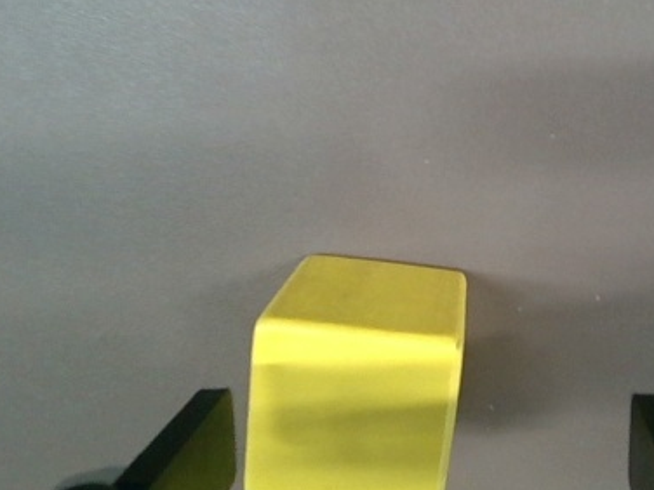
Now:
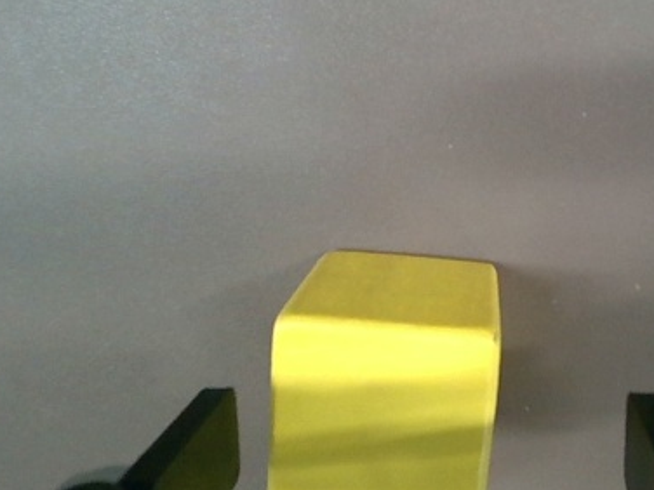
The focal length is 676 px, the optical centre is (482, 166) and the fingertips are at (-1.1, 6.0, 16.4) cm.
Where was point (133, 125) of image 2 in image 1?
[127, 130]
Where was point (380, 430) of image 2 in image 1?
[350, 426]
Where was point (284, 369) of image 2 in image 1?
[263, 367]
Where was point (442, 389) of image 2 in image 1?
[408, 390]
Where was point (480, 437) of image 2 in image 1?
[442, 435]
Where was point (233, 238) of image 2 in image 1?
[220, 240]
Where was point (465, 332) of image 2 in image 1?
[430, 339]
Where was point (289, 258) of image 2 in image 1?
[272, 260]
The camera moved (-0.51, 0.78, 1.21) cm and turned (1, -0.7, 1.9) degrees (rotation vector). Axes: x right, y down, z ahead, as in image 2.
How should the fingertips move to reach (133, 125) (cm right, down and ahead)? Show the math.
Same point in image 1: (127, 130)
Lens distortion: small
With the camera's turn undone = (127, 130) rotated by (-1, 0.7, -1.9) degrees = (137, 154)
Parallax in y = 154 - 125 = 29 px
Pixels from centre = 154 - 166 = -12 px
Depth = (focal length * move down - pixels from centre * move ahead) / parallax = (676 * 0.78 - (-12) * 1.21) / 29 = (527.28 - (-14.52)) / 29 = 541.8 / 29 = 18.7 cm
Right of the camera = (x - centre x) * depth / focal length = (133 - 482) * 18.7 / 676 = -9.7 cm
Down from the camera = (y - centre y) * depth / focal length = (125 - 166) * 18.7 / 676 = -1.1 cm
Offset = (right, down, depth) - fingertips = (-9.7, -1.1, 18.7) - (-1.1, 6.0, 16.4) = (-8.6, -7.1, 2.3) cm
Is that point where the fingertips would close? no
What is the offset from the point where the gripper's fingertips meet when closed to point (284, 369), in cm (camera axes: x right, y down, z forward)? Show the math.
Same point in image 1: (263, 367)
Lens distortion: small
With the camera's turn undone = (263, 367) rotated by (-1, 0.7, -1.9) degrees = (278, 386)
Parallax in y = 386 - 369 = 17 px
Pixels from centre = 386 - 166 = 220 px
Depth = (focal length * move down - pixels from centre * move ahead) / parallax = (676 * 0.78 - 220 * 1.21) / 17 = (527.28 - 266.2) / 17 = 261.08 / 17 = 15.4 cm
Right of the camera = (x - centre x) * depth / focal length = (284 - 482) * 15.4 / 676 = -4.5 cm
Down from the camera = (y - centre y) * depth / focal length = (369 - 166) * 15.4 / 676 = 4.6 cm
Offset = (right, down, depth) - fingertips = (-4.5, 4.6, 15.4) - (-1.1, 6.0, 16.4) = (-3.4, -1.4, -1.0) cm
Is that point where the fingertips would close? maybe
